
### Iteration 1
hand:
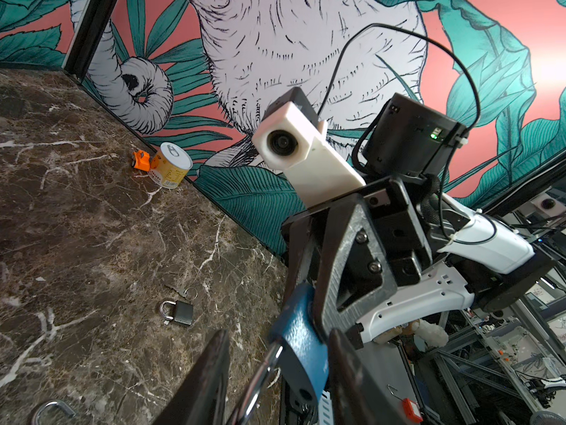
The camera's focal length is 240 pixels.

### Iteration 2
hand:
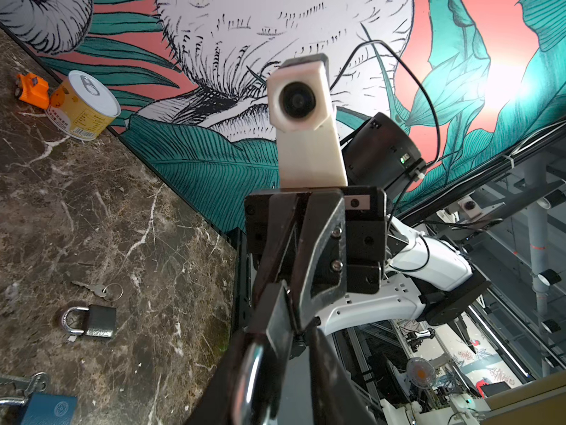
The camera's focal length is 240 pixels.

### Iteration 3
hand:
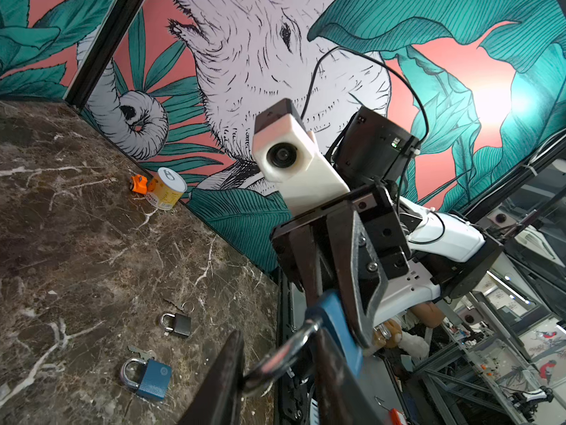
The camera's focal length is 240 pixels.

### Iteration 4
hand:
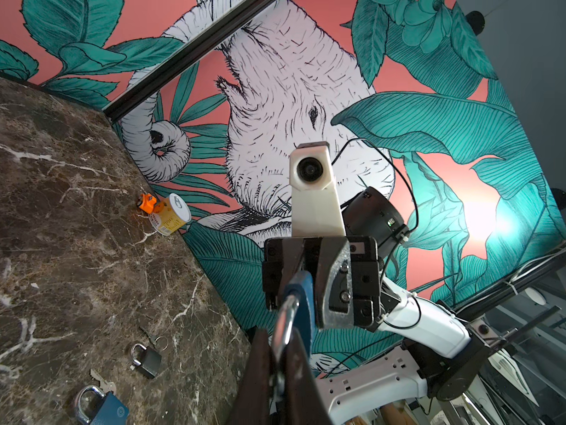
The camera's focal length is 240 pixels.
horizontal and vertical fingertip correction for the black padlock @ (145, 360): 7 inches left, then 10 inches down
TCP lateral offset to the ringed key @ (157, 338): 8 inches left
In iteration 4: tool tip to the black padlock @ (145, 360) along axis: 6 inches
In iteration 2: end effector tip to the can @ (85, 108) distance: 16 inches
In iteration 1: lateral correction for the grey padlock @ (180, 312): Left
